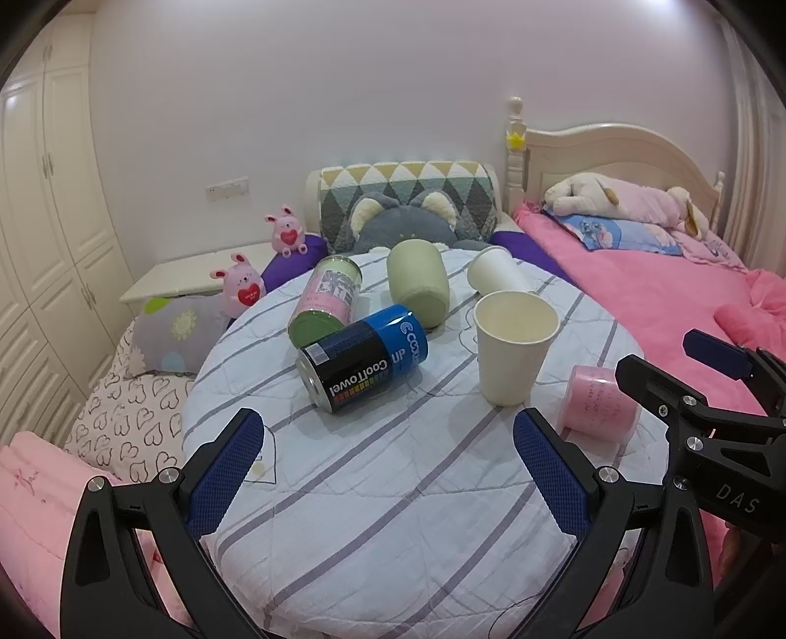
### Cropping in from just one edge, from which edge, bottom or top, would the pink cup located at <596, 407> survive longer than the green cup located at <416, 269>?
Top.

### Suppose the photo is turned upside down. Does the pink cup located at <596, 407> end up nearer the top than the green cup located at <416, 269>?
Yes.

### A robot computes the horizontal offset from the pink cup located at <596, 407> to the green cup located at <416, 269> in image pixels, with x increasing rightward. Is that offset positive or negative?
Negative.

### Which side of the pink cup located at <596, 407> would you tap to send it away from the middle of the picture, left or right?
Left.

